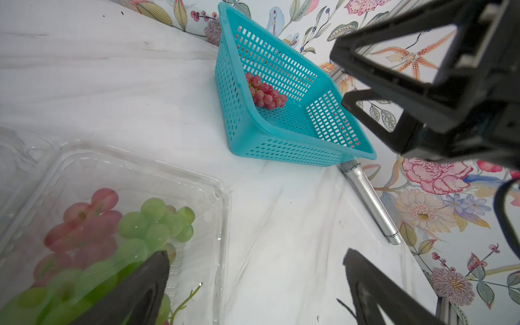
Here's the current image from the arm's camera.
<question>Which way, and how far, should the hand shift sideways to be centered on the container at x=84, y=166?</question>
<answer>left by 16.7 centimeters</answer>
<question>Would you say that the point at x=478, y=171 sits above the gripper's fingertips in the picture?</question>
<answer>yes</answer>
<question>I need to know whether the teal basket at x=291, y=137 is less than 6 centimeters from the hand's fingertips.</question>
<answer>no</answer>
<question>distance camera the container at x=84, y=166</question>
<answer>about 17.4 centimeters</answer>
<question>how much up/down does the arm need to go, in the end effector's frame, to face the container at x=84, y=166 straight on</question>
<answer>up by 0.3 centimeters</answer>
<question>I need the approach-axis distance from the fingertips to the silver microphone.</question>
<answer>about 34.7 centimeters</answer>
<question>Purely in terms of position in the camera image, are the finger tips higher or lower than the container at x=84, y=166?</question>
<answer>lower</answer>
